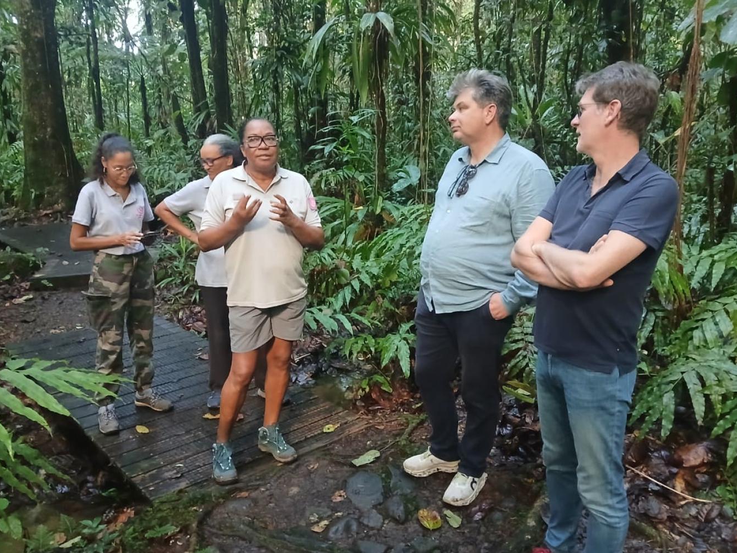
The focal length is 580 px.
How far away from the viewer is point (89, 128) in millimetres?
15818

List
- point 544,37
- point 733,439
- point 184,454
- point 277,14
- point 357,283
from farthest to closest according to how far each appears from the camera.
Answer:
point 277,14
point 544,37
point 357,283
point 184,454
point 733,439

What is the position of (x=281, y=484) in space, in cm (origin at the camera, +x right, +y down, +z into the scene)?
(-49, 115, 324)

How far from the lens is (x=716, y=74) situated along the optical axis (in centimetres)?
340

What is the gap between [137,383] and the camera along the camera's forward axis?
3932 mm

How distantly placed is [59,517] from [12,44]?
557 inches

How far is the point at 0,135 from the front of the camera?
1516 cm

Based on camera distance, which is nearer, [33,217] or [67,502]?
[67,502]

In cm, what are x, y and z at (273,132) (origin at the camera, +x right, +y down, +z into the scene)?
(-48, -73, 297)

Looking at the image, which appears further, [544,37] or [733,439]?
[544,37]

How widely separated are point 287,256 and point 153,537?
1.50 m

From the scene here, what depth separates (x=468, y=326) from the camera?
8.88 feet

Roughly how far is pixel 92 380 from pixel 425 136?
4.00 meters

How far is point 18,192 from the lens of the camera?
1085 cm

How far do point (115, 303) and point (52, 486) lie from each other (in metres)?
1.21

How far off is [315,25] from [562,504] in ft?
28.3

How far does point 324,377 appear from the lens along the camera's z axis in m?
4.57

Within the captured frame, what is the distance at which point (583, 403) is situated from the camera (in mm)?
2045

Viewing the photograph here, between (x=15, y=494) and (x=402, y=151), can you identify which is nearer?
(x=15, y=494)

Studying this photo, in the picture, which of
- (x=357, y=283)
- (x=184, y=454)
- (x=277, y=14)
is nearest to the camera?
(x=184, y=454)

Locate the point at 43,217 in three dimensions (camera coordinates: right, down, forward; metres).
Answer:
(-5.56, -1.01, 9.94)

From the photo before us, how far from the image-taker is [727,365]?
303cm

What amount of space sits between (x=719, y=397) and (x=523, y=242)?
153 centimetres
